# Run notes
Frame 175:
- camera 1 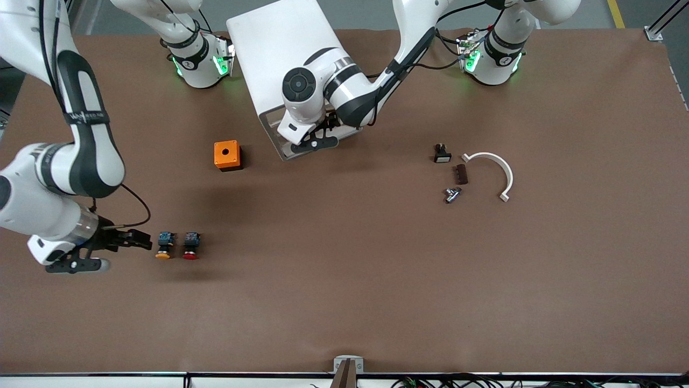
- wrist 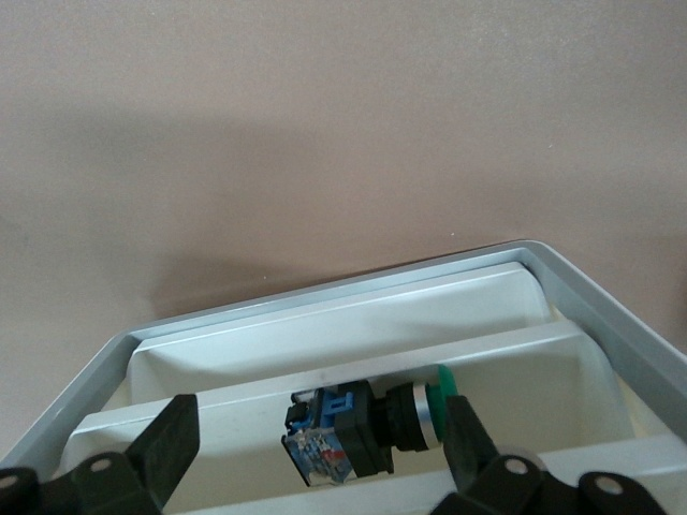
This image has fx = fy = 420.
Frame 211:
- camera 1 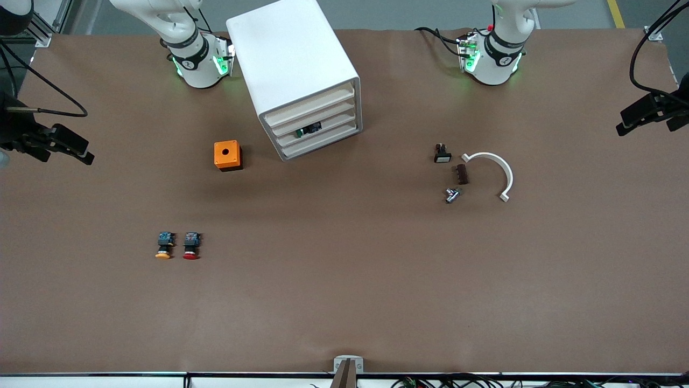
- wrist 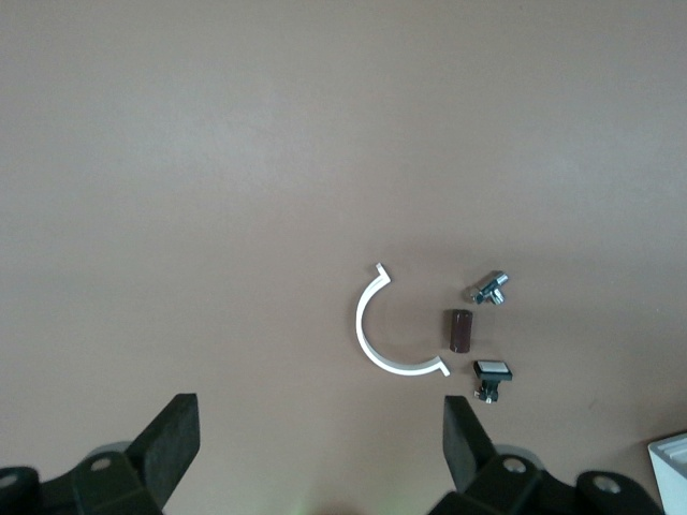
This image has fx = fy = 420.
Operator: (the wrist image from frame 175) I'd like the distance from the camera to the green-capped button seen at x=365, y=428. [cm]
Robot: ~16.6 cm
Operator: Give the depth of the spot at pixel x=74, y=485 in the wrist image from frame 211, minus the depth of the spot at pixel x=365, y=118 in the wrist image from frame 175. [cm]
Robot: -13.1 cm
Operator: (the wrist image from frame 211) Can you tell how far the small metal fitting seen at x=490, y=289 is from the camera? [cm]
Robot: ~61.2 cm
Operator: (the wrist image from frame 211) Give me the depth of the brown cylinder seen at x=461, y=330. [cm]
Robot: ~61.6 cm
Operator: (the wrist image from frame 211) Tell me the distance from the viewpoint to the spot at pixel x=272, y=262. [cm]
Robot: ~63.2 cm
